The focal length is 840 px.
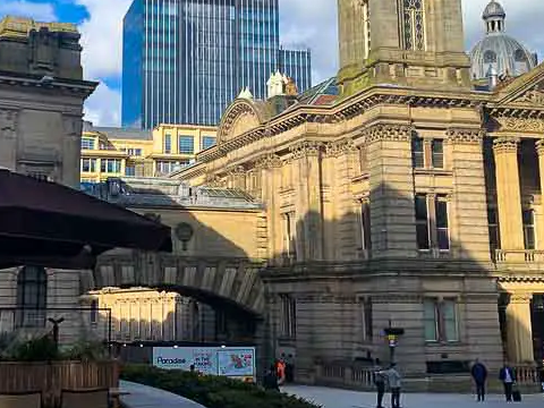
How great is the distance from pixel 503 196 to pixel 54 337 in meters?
40.1

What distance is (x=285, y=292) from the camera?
158ft

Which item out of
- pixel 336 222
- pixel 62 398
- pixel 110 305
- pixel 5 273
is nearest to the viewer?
pixel 62 398

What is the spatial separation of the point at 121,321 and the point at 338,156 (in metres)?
33.8

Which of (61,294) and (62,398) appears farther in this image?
(61,294)

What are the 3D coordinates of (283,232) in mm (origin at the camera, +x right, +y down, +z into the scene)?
(636, 1624, 49307)

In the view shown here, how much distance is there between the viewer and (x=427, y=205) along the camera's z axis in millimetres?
43733

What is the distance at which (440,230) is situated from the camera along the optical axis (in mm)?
44103

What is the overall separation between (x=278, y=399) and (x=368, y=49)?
34.8 metres

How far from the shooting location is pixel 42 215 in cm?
969

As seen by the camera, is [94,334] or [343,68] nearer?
[94,334]

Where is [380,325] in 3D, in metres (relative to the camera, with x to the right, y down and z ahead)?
(5.09, 5.76, 41.82)

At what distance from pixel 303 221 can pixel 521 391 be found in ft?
44.3

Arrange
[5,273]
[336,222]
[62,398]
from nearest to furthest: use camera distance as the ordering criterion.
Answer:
[62,398], [5,273], [336,222]

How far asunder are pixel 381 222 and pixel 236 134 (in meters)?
18.2

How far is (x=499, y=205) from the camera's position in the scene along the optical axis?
47792mm

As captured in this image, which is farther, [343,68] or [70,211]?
[343,68]

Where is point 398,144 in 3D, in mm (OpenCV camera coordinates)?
(6271, -3025, 43085)

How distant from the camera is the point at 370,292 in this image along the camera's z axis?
4273 centimetres

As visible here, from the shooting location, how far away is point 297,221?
4743 centimetres

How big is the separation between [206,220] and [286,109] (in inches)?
319

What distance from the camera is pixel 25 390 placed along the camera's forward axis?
1009cm

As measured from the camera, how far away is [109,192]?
150ft
